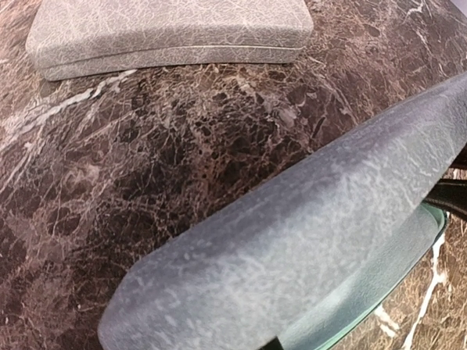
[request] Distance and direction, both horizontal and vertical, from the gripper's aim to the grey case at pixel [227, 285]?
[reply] Left 0.005m, up 0.055m.
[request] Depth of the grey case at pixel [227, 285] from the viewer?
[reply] 0.043m.
